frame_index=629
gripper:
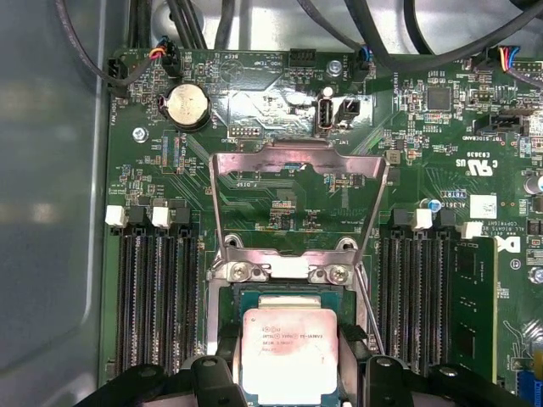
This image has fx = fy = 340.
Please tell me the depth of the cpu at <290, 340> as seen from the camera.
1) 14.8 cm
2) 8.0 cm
1
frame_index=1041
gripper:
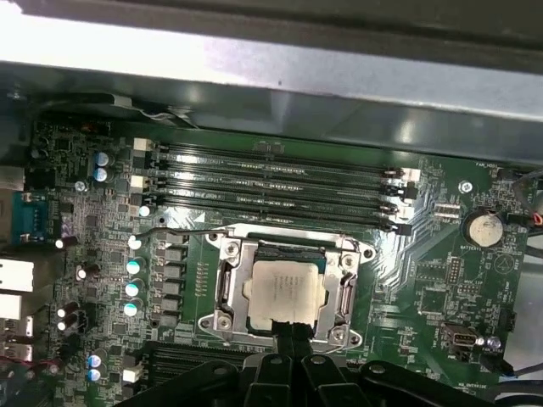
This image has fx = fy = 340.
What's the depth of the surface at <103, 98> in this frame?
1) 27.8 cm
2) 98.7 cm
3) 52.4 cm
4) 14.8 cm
4
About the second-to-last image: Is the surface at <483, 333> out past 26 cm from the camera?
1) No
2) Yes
1
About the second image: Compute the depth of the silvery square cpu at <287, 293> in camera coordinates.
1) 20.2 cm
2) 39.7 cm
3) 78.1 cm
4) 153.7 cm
1
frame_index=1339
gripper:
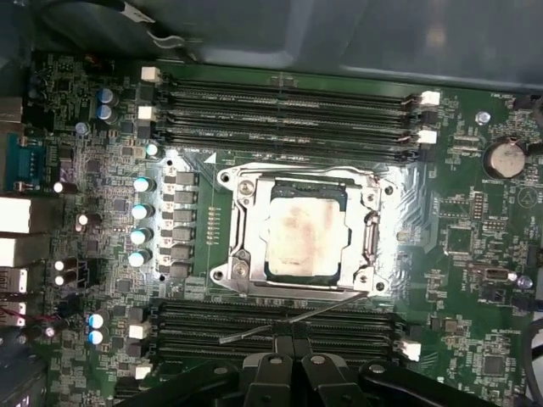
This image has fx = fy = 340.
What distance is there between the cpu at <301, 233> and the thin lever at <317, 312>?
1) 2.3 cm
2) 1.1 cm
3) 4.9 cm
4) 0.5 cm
3
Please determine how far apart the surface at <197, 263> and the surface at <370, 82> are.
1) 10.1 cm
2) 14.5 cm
2
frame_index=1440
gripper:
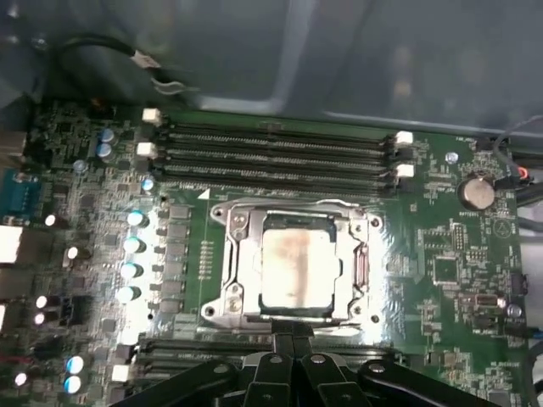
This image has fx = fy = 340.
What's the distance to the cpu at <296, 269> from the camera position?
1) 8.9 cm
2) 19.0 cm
2
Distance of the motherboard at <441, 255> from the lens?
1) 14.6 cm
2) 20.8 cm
2
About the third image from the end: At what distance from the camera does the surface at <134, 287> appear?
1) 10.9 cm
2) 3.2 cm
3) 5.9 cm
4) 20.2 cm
4
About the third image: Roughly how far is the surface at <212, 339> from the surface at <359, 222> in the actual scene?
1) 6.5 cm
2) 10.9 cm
2
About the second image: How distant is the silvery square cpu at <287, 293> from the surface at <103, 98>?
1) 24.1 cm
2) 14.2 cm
2
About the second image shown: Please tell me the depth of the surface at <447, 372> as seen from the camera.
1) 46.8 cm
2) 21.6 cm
2
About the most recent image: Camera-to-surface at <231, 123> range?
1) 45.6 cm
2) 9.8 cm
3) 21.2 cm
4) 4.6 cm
3
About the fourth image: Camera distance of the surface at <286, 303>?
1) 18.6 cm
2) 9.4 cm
1
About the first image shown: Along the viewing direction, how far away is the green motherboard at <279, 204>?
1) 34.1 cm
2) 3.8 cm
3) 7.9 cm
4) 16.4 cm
4
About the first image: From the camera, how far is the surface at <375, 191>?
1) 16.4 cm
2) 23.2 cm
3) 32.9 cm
1
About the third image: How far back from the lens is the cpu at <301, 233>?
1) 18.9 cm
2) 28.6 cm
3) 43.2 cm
1
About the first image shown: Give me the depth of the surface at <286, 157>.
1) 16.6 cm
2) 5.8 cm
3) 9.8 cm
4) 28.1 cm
1
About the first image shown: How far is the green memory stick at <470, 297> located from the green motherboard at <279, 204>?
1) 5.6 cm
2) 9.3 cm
2
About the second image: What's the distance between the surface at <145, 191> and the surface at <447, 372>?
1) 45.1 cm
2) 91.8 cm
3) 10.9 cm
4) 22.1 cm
4
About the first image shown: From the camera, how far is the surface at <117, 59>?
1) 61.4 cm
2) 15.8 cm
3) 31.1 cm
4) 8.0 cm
2
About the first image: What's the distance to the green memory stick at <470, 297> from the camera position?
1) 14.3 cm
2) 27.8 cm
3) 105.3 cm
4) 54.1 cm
1
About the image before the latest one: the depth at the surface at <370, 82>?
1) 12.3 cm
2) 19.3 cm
2
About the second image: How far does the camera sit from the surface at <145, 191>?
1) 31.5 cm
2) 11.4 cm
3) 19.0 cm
3
